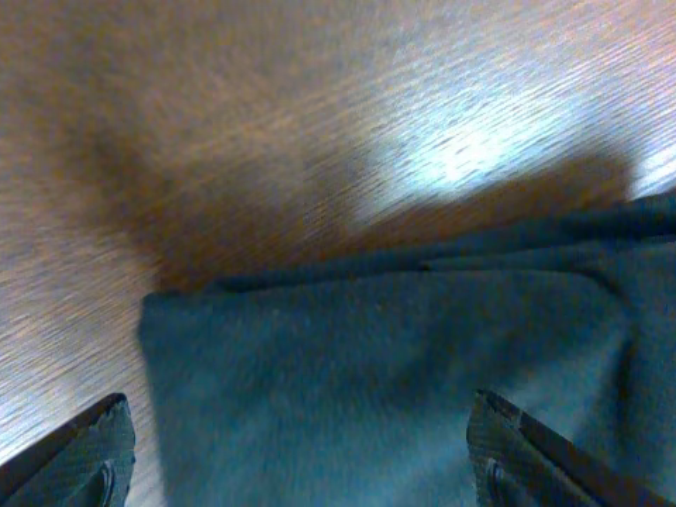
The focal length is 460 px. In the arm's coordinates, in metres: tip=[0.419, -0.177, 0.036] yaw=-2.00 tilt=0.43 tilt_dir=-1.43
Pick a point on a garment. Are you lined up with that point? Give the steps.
Garment: at (576, 311)
Going straight down, the gripper lands at: (256, 349)
Error right in the picture: about 0.108 m
Error up in the picture: about 0.001 m
Picture right, in the arm's axes = (cos(yaw), sin(yaw)) = (cos(-2.00), sin(-2.00)) = (-0.416, -0.909)
Picture up, in the arm's axes = (-sin(yaw), cos(yaw)) = (0.909, -0.416)
Move = error right * picture right + error up * picture up = 0.108 * (-0.416, -0.909) + 0.001 * (0.909, -0.416) = (-0.044, -0.099) m
New position = tip + move = (0.419, -0.177) + (-0.044, -0.099) = (0.375, -0.276) m
Distance to move = sqrt((-0.044)^2 + (-0.099)^2) = 0.108 m
Lined up (within 0.02 m)? 0.108 >= 0.02, so no
